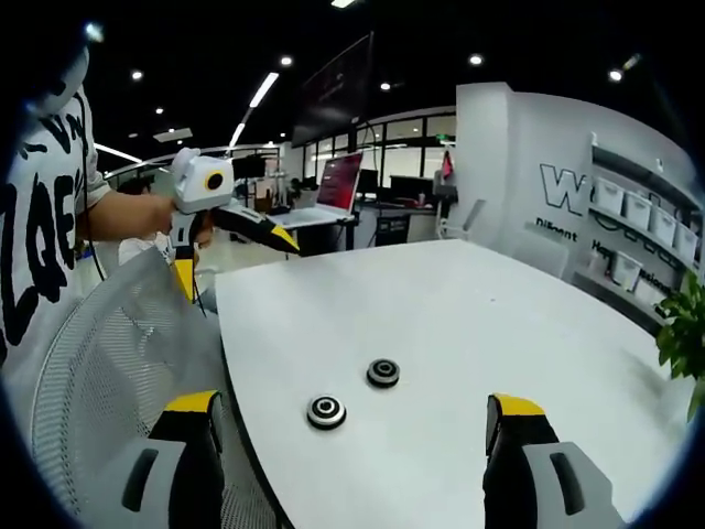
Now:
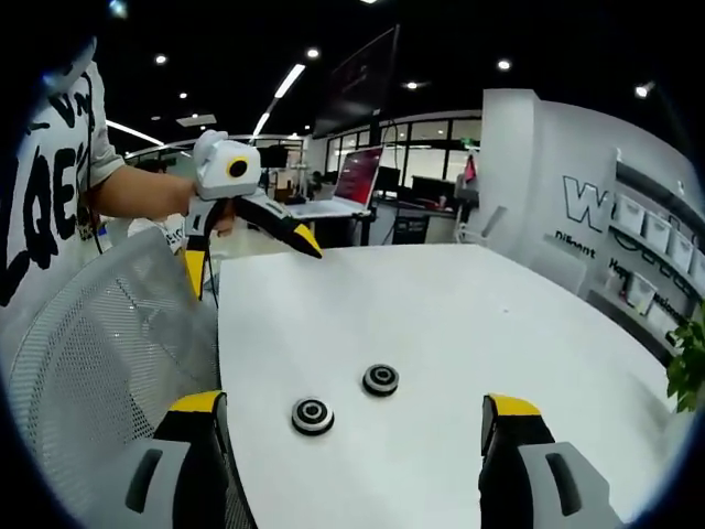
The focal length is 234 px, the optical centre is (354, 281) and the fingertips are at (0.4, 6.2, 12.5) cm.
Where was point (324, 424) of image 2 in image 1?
[337, 418]
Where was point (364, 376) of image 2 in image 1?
[367, 370]
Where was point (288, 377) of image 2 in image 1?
[295, 378]
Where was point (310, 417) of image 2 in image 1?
[324, 412]
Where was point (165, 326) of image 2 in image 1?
[166, 344]
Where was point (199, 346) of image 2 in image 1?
[201, 359]
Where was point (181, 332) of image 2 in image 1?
[180, 348]
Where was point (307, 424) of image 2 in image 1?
[322, 419]
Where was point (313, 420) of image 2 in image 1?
[327, 415]
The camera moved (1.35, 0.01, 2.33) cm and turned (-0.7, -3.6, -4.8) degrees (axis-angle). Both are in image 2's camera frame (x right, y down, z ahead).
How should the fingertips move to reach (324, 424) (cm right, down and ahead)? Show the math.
In image 1: (337, 418)
Lens distortion: large, but it mostly cancels out here
With the camera's turn undone = (337, 418) rotated by (0.7, 3.6, 4.8) degrees = (341, 412)
Parallax in x = 341 - 324 = 17 px
Pixels from centre = 341 - 354 = -13 px
Depth = (focal length · move right - pixels from centre · move ahead) / parallax = (234 · 1.35 - (-13) · 2.33) / 17 = (315.9 - (-30.29)) / 17 = 346.19 / 17 = 20.4 cm
Right of the camera ≈ -3.1 cm
Down from the camera ≈ 14.5 cm
From the fingertips = (right, down, depth) - fingertips = (-3.1, 14.5, 20.4) - (0.4, 6.2, 12.5) = (-3.5, 8.3, 7.9) cm
Would closing now pinch that exact spot? no
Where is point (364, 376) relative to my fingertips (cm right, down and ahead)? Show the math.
In image 1: (367, 370)
Lens distortion: small
With the camera's turn undone = (367, 370) rotated by (0.7, 3.6, 4.8) degrees = (374, 369)
Parallax in x = 374 - 364 = 10 px
Pixels from centre = 374 - 354 = 20 px
Depth = (focal length · move right - pixels from centre · move ahead) / parallax = (234 · 1.35 - 20 · 2.33) / 10 = (315.9 - 46.6) / 10 = 269.3 / 10 = 26.9 cm
Right of the camera ≈ 1.1 cm
Down from the camera ≈ 11.6 cm
From the fingertips = (right, down, depth) - fingertips = (1.1, 11.6, 26.9) - (0.4, 6.2, 12.5) = (0.7, 5.4, 14.4) cm
Would closing now pinch that exact spot? no
